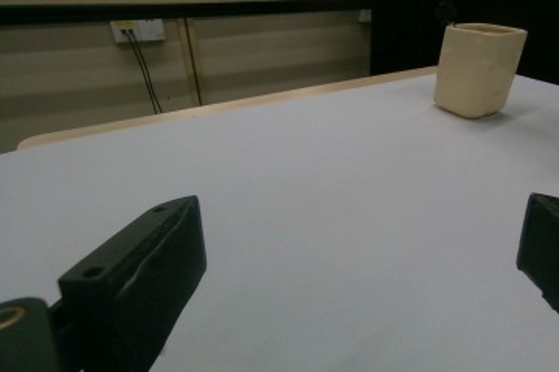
> Width of the cup please.
96mm.
> What depth does the camera see the cup at?
405mm.
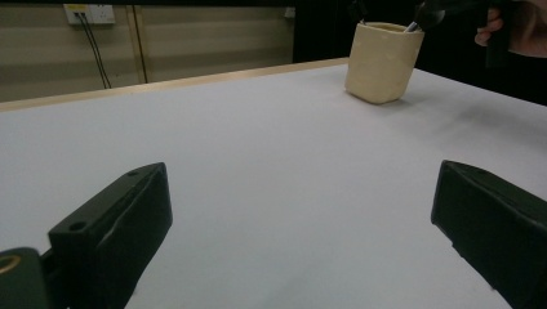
> What depth does the camera see the cup at?
394mm.
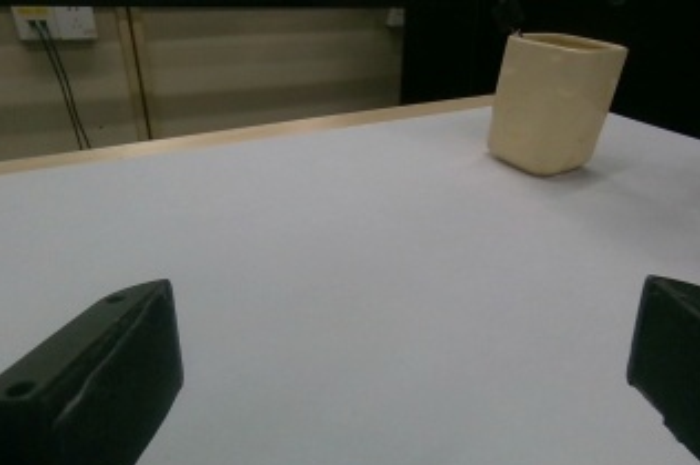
> What depth does the camera see the cream square cup at?
385mm.
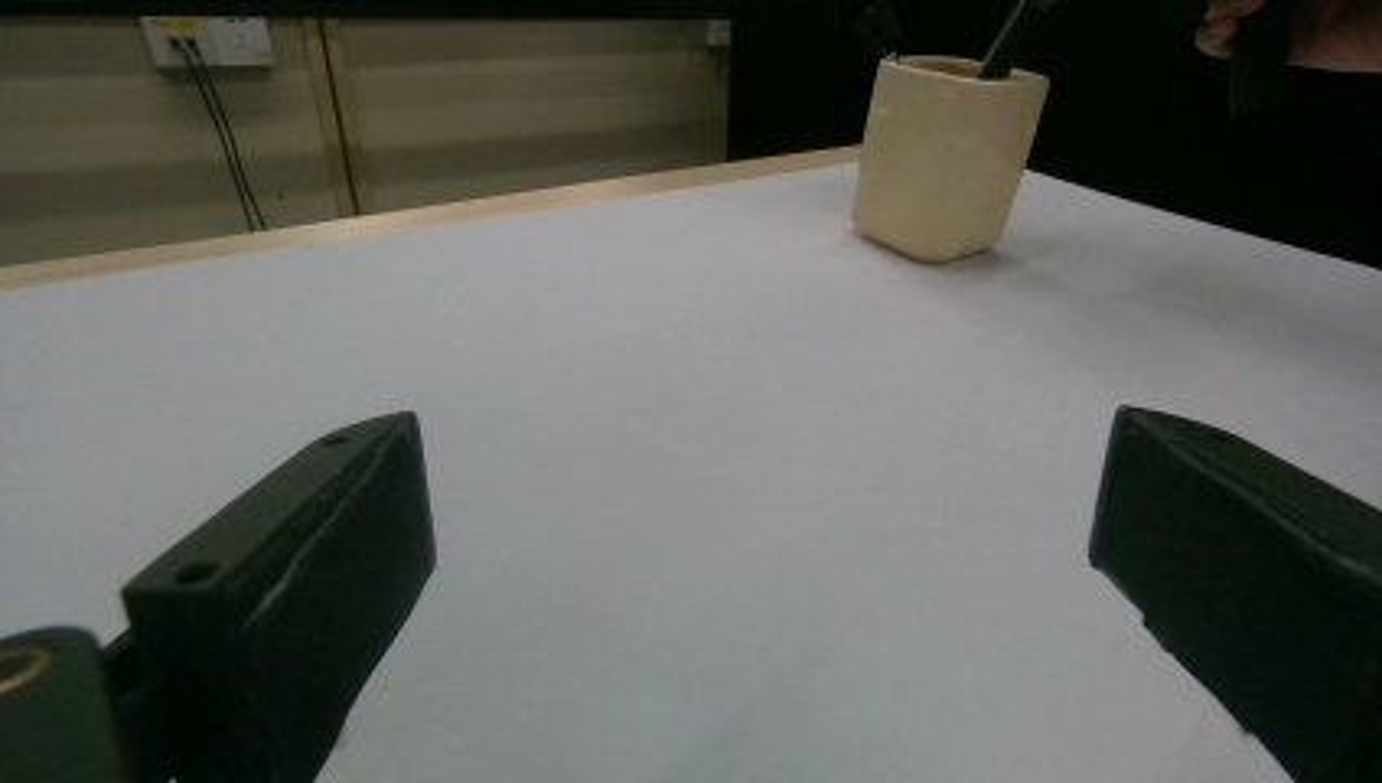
> What depth does the camera see the cream square cup at?
396mm.
